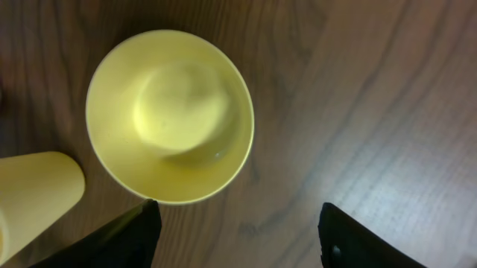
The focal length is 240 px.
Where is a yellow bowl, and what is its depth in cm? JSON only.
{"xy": [169, 109], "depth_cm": 20.6}
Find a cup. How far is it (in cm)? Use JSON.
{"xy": [42, 179], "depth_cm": 18.5}
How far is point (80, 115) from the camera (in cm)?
21.9
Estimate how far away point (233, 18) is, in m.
0.188
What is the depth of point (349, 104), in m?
0.189
